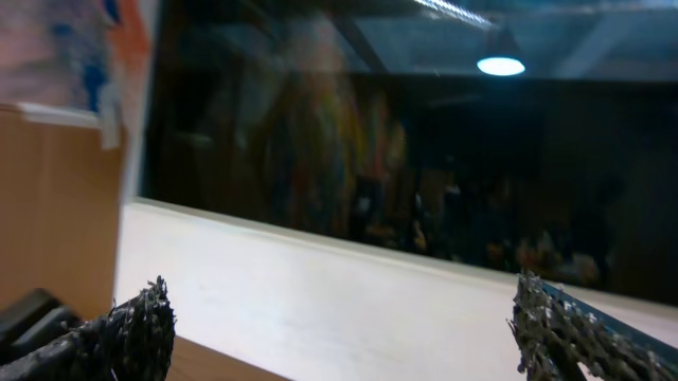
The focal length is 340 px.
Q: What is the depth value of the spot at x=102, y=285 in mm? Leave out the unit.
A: 1053
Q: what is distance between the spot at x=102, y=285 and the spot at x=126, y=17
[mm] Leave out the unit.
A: 833
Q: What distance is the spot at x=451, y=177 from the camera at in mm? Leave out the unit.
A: 849
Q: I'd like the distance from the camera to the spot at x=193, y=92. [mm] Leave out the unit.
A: 1166
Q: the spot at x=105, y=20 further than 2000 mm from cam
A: no
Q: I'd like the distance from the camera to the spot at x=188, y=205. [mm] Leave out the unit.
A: 1152
